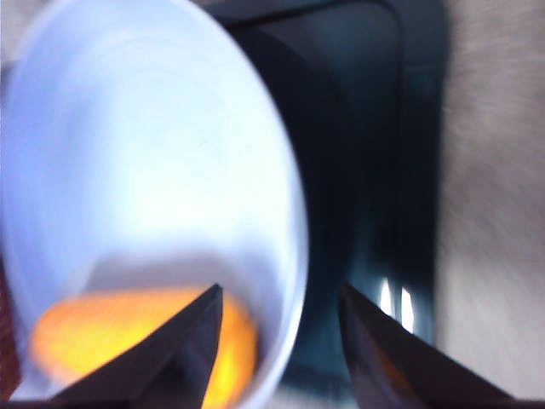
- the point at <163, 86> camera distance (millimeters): 177
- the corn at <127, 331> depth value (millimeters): 149
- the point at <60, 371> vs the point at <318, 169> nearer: point at <318, 169>
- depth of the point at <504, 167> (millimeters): 117
